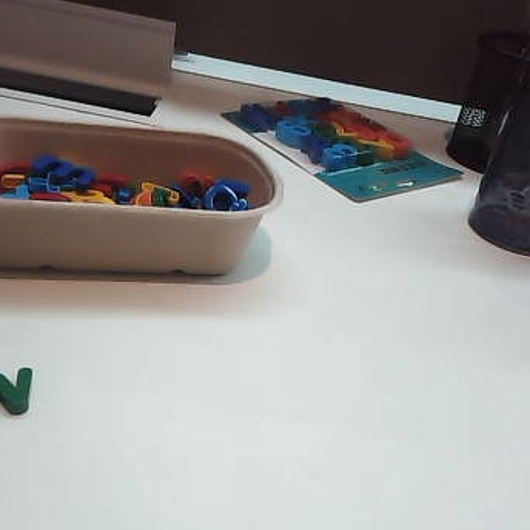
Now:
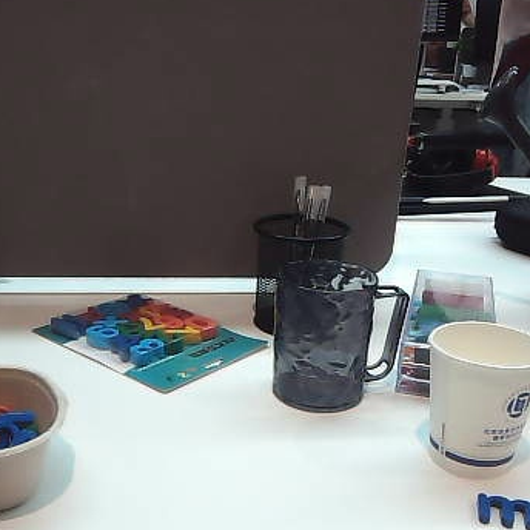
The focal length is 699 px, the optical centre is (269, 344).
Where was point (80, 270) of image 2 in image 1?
[272, 61]
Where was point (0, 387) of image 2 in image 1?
[210, 156]
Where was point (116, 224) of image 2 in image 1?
[322, 14]
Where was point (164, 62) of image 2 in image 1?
out of view
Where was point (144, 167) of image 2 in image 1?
out of view
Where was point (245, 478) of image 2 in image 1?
[443, 299]
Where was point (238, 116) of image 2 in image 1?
out of view
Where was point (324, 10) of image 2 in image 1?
out of view
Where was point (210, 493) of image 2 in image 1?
[407, 305]
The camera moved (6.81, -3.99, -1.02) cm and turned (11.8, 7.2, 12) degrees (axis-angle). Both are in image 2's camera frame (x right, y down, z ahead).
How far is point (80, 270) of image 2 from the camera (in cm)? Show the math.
Match in image 1: (272, 61)
Lens distortion: small
With the camera's turn undone = (272, 61) rotated by (-11.8, -7.2, -12) degrees = (145, 229)
Disparity in x = 145 − 80 = 65 px
Pixels from centre = 145 − 269 = -124 px
Depth = (focal length × move right − pixels from centre × move ahead) / disparity = (699 × 6.81 − (-124) × (-1.02)) / 65 = (4760.19 − 126.48) / 65 = 4633.71 / 65 = 71.3 cm
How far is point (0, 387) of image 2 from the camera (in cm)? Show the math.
Match in image 1: (210, 156)
Lens distortion: small
With the camera's turn undone = (210, 156) rotated by (-11.8, -7.2, -12) degrees = (101, 326)
Disparity in x = 101 − 0 = 101 px
Pixels from centre = 101 − 269 = -168 px
Depth = (focal length × move right − pixels from centre × move ahead) / disparity = (699 × 6.81 − (-168) × (-1.02)) / 101 = (4760.19 − 171.36) / 101 = 4588.83 / 101 = 45.4 cm
